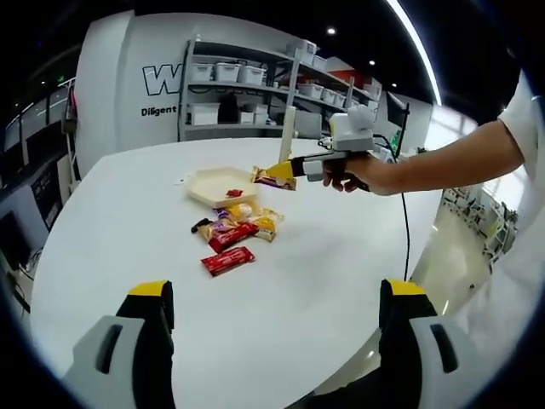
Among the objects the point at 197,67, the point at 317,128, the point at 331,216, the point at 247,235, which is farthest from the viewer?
the point at 317,128

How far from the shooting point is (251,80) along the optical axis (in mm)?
1897

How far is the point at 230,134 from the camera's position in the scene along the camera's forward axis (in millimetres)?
2595

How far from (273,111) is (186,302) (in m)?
3.125

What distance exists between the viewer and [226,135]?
2.578 m

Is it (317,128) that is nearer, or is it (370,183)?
(370,183)

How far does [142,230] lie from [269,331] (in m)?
0.317

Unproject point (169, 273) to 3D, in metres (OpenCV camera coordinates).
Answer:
(-0.175, 0.112, 0.241)

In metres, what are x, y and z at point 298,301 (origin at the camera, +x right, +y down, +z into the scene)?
(0.034, 0.145, 0.243)

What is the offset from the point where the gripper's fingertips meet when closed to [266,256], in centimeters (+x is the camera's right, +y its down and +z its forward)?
(-1.5, 4.3, 18.9)

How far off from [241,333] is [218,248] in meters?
0.158

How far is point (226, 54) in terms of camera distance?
1898 mm

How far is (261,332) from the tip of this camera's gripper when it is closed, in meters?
0.135

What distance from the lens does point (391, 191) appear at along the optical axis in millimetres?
256

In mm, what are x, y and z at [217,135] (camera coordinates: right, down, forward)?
(-883, -1037, 2484)

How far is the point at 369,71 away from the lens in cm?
352.1

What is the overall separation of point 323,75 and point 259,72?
137.5cm

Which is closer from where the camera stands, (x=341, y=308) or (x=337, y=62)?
(x=341, y=308)

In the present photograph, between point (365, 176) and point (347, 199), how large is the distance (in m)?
0.320

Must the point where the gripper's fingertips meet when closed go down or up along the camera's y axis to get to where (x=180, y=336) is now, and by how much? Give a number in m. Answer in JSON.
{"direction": "down", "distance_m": 0.119}

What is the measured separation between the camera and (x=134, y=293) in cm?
7.0

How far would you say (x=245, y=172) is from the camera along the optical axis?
0.546m

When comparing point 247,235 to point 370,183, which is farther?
point 247,235

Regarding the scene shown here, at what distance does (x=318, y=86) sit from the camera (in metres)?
2.512

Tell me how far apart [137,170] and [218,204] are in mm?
462

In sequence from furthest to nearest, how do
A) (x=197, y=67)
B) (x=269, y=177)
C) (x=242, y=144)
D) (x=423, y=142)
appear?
1. (x=423, y=142)
2. (x=197, y=67)
3. (x=242, y=144)
4. (x=269, y=177)

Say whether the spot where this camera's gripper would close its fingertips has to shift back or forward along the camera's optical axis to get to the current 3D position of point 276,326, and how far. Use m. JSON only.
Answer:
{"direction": "forward", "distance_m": 0.078}
